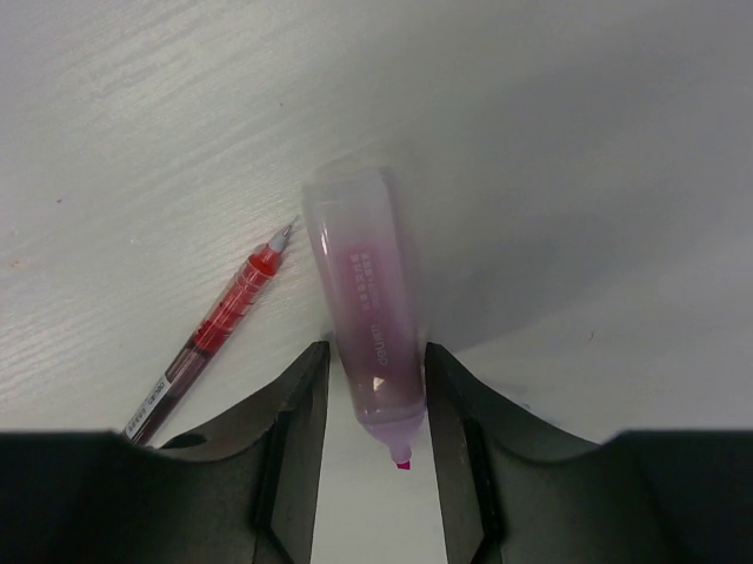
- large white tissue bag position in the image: Not found.
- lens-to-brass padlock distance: No brass padlock visible.
